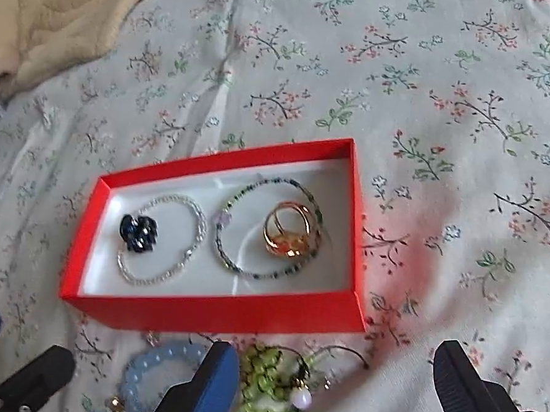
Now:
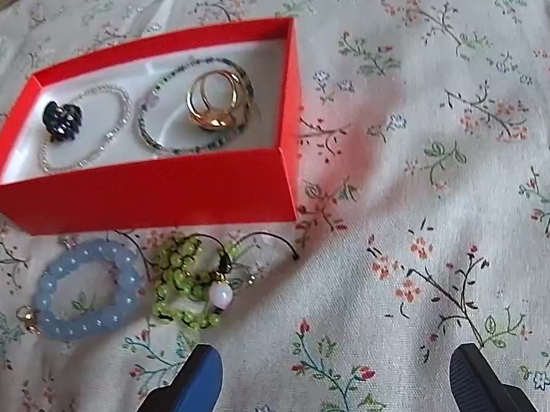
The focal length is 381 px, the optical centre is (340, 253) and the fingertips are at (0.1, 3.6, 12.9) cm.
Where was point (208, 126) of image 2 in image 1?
[285, 256]
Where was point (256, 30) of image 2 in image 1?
[320, 150]
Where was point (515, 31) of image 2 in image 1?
out of view
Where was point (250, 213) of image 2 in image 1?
[324, 328]
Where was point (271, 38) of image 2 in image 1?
[335, 158]
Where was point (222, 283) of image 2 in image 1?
[301, 388]
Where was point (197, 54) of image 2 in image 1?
[264, 173]
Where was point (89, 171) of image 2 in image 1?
[176, 294]
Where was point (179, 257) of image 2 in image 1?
[263, 365]
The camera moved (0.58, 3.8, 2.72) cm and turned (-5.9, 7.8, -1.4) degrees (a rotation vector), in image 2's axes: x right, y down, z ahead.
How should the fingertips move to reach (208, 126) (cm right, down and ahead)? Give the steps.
In image 1: (285, 256)
Lens distortion: too large to triangulate
Depth by eye ≈ 15.9 cm
Right of the camera ≈ -6.0 cm
Down from the camera ≈ -5.8 cm
From the fingertips = (right, down, depth) - fingertips = (-6.0, -5.8, 15.9) - (0.1, 3.6, 12.9) = (-6.1, -9.4, 3.0) cm
Between the fingers? no
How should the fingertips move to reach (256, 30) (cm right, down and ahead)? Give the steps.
In image 1: (320, 150)
Lens distortion: too large to triangulate
Depth by eye ≈ 17.3 cm
Right of the camera ≈ -4.4 cm
Down from the camera ≈ -11.8 cm
From the fingertips = (right, down, depth) - fingertips = (-4.4, -11.8, 17.3) - (0.1, 3.6, 12.9) = (-4.5, -15.4, 4.4) cm
Between the fingers? no
